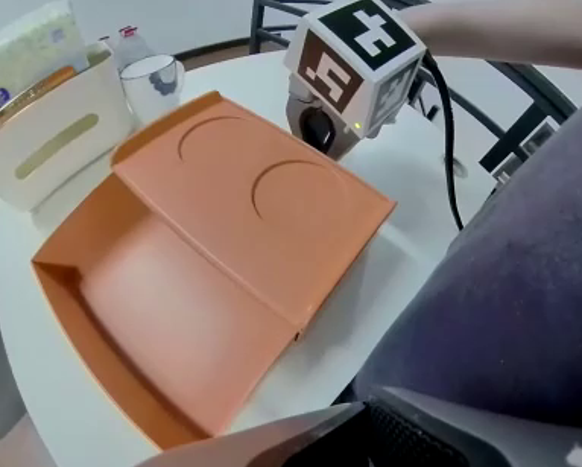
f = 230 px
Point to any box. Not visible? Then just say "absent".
x=193, y=283
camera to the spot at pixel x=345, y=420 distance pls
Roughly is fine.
7 cm
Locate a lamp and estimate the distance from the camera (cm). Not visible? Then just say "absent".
absent
